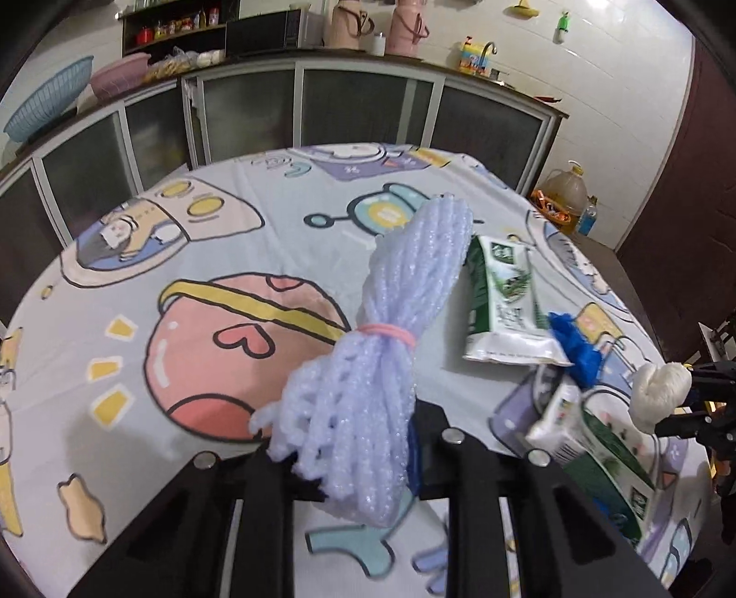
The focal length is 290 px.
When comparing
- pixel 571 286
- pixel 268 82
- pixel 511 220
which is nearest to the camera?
pixel 571 286

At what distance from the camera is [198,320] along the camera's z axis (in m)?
0.191

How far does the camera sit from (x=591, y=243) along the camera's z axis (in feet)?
5.186

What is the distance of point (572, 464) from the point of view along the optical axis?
0.434 ft

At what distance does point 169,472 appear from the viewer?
11.6 centimetres

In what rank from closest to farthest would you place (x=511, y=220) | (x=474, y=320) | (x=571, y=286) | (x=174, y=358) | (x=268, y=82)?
(x=174, y=358) → (x=474, y=320) → (x=571, y=286) → (x=511, y=220) → (x=268, y=82)

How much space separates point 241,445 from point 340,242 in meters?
0.197

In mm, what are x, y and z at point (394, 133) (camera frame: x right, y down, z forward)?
(107, -698, 1054)

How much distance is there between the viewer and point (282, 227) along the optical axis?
0.277m

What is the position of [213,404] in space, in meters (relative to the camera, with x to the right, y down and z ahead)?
(-0.098, 0.065, 0.153)

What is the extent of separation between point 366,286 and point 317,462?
0.236ft

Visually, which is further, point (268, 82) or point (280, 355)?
point (268, 82)

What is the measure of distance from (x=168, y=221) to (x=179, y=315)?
156 millimetres

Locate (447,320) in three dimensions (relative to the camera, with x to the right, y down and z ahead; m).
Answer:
(0.064, 0.017, 0.225)

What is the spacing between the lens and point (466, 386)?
7.36 inches

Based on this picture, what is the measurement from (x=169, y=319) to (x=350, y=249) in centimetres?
17.3

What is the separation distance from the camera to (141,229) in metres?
0.254

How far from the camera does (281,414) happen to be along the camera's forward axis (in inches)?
3.03

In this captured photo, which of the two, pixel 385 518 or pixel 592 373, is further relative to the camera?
pixel 592 373

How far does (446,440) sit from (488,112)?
4.027 ft

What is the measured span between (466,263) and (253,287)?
20.6cm

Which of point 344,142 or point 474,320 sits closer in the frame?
point 474,320

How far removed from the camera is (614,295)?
1.002 ft
